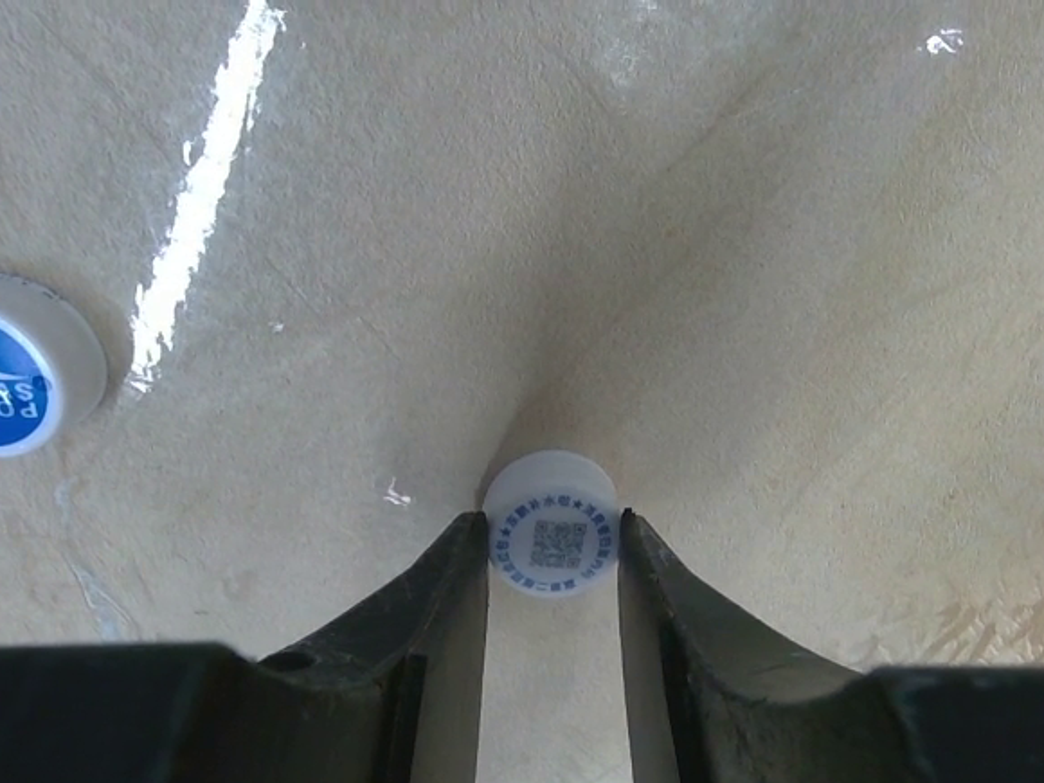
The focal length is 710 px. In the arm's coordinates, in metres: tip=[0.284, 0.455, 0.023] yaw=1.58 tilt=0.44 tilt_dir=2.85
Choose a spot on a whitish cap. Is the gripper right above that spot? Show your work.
Whitish cap: pixel (549, 528)
Where the gripper would land: (552, 527)
Gap right in the picture: about -0.001 m
Gap up in the picture: about 0.002 m
Picture right, in the arm's axes = (cos(yaw), sin(yaw)) = (cos(1.58), sin(1.58)) = (-0.009, 1.000)
Picture up, in the arm's axes = (-sin(yaw), cos(yaw)) = (-1.000, -0.009)
Move = gap right * picture right + gap up * picture up = -0.001 * (-0.009, 1.000) + 0.002 * (-1.000, -0.009) = (-0.002, -0.001) m
Target = tip + move = (0.284, 0.455) + (-0.002, -0.001) = (0.282, 0.454) m
Distance to move = sqrt((-0.002)^2 + (-0.001)^2) = 0.002 m
Lined up (within 0.02 m)? 0.002 < 0.02, so yes
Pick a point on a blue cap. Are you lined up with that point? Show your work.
Blue cap: pixel (9, 369)
Where the gripper would land: (552, 527)
Gap right in the picture: about -0.093 m
Gap up in the picture: about 0.041 m
Picture right, in the arm's axes = (cos(yaw), sin(yaw)) = (cos(1.58), sin(1.58)) = (-0.009, 1.000)
Picture up, in the arm's axes = (-sin(yaw), cos(yaw)) = (-1.000, -0.009)
Move = gap right * picture right + gap up * picture up = -0.093 * (-0.009, 1.000) + 0.041 * (-1.000, -0.009) = (-0.040, -0.093) m
Target = tip + move = (0.284, 0.455) + (-0.040, -0.093) = (0.244, 0.362) m
Distance to move = sqrt((-0.040)^2 + (-0.093)^2) = 0.101 m
Lined up (within 0.02 m)? 0.101 >= 0.02, so no
